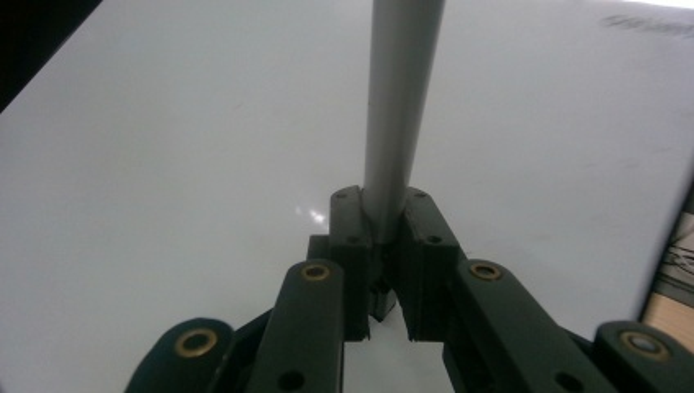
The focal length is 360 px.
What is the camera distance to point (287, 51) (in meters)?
0.197

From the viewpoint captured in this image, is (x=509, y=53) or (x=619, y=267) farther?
(x=509, y=53)

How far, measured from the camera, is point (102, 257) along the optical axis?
0.589 ft

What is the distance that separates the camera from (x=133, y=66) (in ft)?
0.789

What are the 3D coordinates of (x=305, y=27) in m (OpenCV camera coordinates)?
(-0.023, -0.096, 0.201)

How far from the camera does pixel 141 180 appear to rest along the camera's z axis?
19.3 cm

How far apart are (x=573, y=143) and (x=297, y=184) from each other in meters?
0.110

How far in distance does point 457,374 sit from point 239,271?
0.104 m

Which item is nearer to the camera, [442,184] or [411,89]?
[411,89]

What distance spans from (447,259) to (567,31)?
13.0cm

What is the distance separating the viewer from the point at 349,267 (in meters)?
0.078

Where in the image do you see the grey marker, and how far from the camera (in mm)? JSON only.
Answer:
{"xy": [401, 107], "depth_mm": 69}

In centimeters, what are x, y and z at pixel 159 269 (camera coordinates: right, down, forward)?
(-8.7, 3.4, 16.5)

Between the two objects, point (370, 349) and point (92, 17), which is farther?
point (92, 17)

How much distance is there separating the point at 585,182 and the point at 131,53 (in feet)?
0.924

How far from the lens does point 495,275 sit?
0.070m

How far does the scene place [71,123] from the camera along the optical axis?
0.237 meters

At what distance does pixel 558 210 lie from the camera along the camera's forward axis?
0.400 ft
